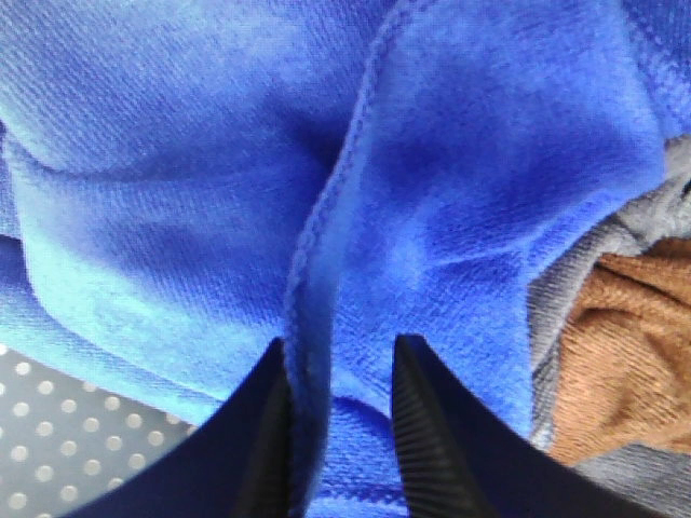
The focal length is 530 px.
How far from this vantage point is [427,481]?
87 mm

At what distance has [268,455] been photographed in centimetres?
7.5

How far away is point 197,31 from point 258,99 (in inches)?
0.77

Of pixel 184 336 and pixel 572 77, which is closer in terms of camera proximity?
pixel 572 77

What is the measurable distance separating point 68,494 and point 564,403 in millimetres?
155

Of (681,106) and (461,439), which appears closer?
(461,439)

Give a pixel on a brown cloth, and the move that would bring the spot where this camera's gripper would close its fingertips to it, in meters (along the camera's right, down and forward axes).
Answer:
(632, 346), offset (0.078, -0.002, 0.024)

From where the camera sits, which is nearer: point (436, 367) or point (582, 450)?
point (436, 367)

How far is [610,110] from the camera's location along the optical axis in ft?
0.352

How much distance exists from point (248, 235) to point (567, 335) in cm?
9.4

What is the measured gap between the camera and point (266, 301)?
0.422 feet

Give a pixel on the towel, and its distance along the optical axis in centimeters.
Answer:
[216, 194], 12.3 centimeters

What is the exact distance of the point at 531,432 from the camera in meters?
0.155

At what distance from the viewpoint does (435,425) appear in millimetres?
81

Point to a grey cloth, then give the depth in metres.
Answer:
(665,204), 0.141 metres

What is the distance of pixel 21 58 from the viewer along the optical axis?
0.103 metres

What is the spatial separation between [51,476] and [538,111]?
0.178 metres

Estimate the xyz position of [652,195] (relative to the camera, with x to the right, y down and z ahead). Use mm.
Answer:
(81, -10, 140)

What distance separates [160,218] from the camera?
0.121 metres

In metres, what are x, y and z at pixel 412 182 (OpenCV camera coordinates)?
(0.016, -0.013, 0.127)
